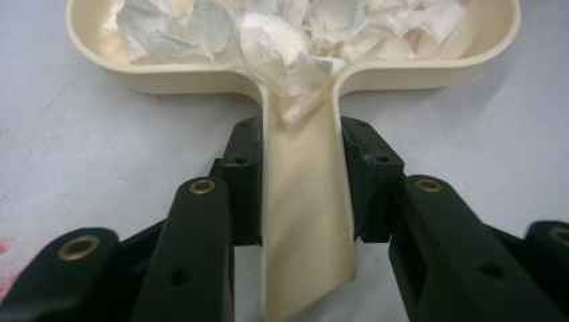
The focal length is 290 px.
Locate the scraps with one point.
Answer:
(269,34)

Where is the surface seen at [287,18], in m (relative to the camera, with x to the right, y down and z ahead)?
(0.001, -0.054, 0.110)

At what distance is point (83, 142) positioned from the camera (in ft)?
0.40

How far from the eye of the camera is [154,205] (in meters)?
0.12

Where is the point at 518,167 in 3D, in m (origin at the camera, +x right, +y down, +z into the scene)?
(0.099, 0.002, 0.122)

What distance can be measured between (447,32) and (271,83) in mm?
72

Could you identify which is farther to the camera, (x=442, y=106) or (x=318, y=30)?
(x=442, y=106)

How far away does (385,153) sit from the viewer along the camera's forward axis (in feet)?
0.26

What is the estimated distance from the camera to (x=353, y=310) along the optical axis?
10.8cm

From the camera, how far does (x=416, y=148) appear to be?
0.12 meters

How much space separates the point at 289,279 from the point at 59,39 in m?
0.15

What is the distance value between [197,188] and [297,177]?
3.5 cm

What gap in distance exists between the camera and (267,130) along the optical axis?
0.312 feet

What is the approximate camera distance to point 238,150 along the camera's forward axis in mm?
82

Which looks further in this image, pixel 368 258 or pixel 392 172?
pixel 368 258

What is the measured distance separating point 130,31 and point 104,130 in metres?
0.04

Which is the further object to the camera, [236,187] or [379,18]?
[379,18]

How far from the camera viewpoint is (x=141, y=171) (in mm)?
120
